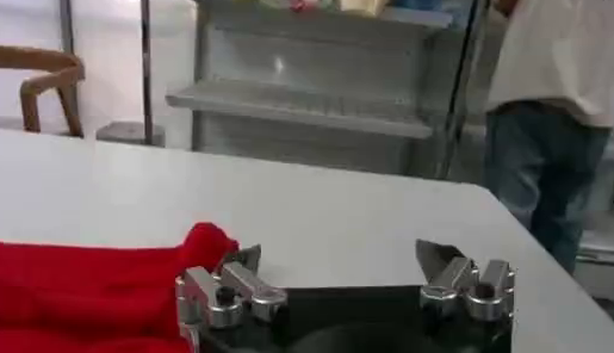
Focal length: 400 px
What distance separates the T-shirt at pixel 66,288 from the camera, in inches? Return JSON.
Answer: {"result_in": 12.7}
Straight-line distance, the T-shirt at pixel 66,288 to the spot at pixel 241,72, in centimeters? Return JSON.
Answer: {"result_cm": 143.4}
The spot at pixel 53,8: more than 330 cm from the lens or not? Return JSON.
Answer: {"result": false}
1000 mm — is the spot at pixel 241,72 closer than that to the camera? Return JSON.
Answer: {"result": false}
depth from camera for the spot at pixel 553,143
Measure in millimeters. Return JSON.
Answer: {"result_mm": 850}
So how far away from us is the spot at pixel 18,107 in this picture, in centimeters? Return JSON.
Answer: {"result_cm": 196.9}
